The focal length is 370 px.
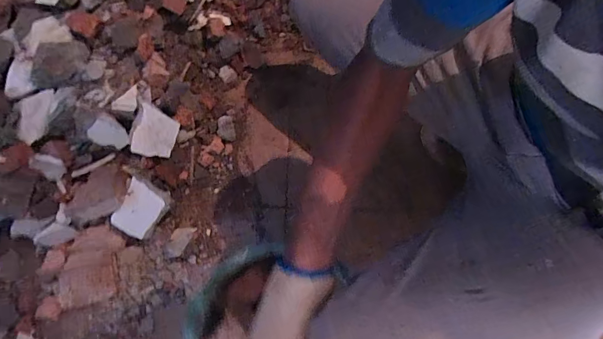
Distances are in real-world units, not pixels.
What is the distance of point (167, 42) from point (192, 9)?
0.097 metres

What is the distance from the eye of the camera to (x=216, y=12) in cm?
85.9

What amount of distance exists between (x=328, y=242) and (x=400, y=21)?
0.224m

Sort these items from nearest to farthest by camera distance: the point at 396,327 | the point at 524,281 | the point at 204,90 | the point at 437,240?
the point at 396,327 → the point at 524,281 → the point at 437,240 → the point at 204,90

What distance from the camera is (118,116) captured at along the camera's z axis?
69.4 cm

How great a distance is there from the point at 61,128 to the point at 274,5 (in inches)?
21.31

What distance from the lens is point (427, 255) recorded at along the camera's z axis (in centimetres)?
37.3

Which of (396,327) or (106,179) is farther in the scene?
(106,179)

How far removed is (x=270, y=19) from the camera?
0.901 m

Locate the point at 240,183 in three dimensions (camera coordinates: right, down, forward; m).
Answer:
(-0.130, 0.029, 0.787)

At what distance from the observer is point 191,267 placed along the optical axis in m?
0.736

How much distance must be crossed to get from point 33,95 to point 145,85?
193 mm

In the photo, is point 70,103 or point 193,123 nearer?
point 70,103

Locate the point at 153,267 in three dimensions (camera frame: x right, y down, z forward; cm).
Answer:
(-29.2, 19.3, 72.7)

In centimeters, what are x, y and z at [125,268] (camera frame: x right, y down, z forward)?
(-33.9, 19.1, 71.3)

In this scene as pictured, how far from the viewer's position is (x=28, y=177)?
0.661m

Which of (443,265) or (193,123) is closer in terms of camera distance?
(443,265)

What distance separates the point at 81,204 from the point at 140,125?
0.570ft

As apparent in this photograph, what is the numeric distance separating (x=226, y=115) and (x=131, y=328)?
0.466m

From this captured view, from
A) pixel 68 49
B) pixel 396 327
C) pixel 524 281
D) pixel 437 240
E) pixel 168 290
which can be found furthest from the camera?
pixel 168 290

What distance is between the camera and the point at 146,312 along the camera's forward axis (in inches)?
27.63

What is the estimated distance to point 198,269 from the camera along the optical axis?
73.5 centimetres

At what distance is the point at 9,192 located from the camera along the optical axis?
2.115ft
